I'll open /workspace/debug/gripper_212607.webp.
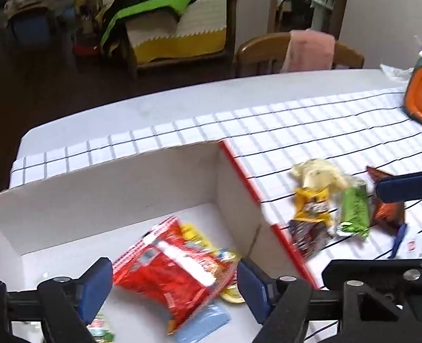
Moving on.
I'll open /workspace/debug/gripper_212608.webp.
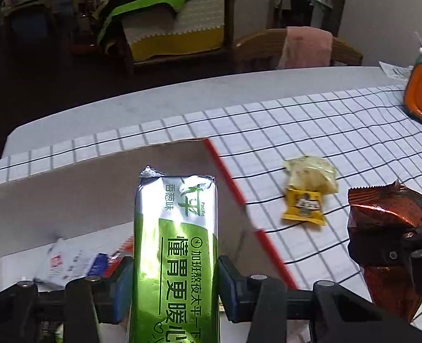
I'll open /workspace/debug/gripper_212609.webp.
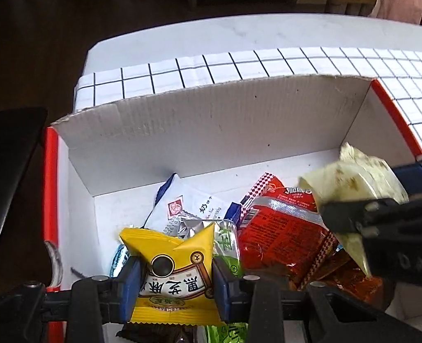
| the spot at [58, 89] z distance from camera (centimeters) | 140.1 |
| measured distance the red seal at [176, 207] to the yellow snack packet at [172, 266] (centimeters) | 12.8 |
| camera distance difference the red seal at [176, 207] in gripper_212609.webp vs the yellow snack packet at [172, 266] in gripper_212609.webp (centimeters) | 12.6 |
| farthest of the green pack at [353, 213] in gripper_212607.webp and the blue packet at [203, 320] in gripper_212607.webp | green pack |
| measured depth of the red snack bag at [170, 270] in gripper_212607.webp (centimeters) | 28.8 |
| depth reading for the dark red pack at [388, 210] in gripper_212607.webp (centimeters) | 38.1 |
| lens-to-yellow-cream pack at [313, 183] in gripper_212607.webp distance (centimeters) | 41.2 |
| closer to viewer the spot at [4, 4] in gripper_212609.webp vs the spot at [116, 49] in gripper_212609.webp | spot at [116, 49] in gripper_212609.webp |
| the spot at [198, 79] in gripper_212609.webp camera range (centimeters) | 38.7 |
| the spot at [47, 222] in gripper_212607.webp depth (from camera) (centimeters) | 31.8 |
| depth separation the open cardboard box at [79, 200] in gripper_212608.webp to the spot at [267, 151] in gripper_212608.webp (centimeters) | 16.8 |
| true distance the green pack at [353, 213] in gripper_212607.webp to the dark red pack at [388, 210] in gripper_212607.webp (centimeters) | 5.4 |
